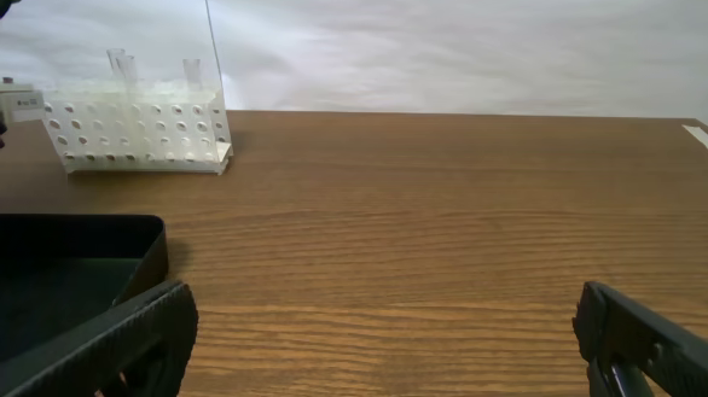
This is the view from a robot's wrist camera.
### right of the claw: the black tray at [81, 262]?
no

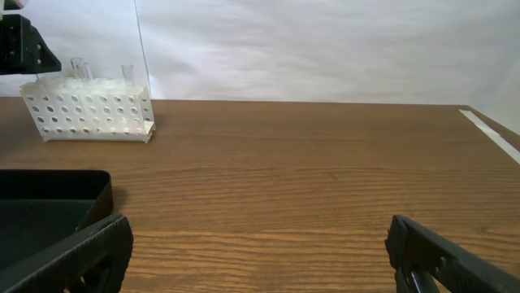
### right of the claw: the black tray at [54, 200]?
no

